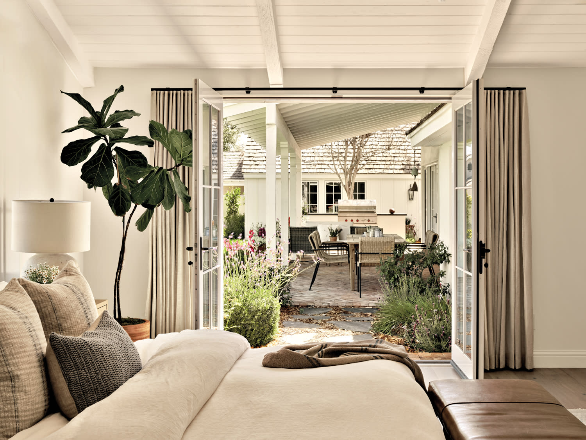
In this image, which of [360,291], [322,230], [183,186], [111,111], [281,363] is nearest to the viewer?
[281,363]

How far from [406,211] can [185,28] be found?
563 inches

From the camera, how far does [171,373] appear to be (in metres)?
1.86

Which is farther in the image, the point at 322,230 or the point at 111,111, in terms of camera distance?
the point at 322,230

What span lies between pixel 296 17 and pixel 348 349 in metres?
2.52

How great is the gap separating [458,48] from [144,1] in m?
2.50

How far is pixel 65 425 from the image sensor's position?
156 cm

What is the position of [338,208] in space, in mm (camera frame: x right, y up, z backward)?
(1246, 324, -13523)

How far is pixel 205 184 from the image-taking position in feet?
13.0

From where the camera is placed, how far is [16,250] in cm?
307

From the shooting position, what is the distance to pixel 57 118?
156 inches

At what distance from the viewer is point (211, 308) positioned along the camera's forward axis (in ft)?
13.7

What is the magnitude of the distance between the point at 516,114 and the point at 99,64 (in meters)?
3.70

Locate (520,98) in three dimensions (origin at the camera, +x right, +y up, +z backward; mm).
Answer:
(1994, 1063, -4301)

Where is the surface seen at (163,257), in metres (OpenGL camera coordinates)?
(-1.15, -0.34, -4.35)

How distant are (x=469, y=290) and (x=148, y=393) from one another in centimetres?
296

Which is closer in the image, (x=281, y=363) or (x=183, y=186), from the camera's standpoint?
(x=281, y=363)

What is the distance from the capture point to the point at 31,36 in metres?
3.55

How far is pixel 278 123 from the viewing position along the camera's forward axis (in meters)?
7.22

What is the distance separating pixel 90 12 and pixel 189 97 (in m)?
1.00

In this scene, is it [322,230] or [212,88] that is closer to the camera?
[212,88]

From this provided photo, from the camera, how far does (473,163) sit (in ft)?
11.8

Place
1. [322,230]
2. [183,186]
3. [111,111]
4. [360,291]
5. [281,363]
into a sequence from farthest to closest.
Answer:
[322,230] > [360,291] > [111,111] > [183,186] > [281,363]
